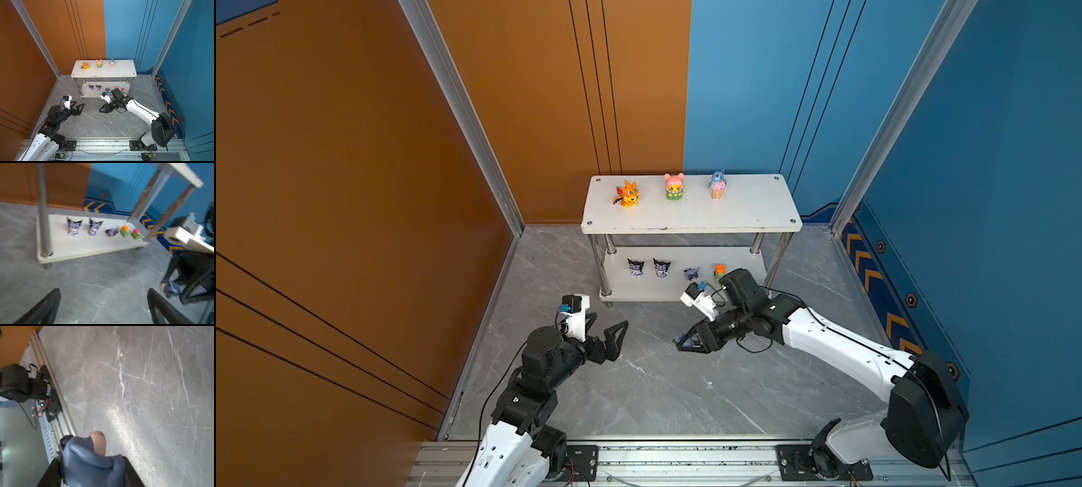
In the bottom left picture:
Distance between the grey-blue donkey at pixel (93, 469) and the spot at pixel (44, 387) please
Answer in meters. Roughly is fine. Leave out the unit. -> 0.38
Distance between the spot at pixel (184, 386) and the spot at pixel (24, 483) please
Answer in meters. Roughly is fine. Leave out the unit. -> 0.56
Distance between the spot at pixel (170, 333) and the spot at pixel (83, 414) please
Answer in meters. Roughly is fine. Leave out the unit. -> 0.24
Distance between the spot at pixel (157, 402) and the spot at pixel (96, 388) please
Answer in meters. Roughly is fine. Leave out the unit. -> 0.14
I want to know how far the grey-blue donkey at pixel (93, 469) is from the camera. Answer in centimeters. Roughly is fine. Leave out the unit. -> 8
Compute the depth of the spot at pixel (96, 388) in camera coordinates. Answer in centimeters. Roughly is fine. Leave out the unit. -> 31
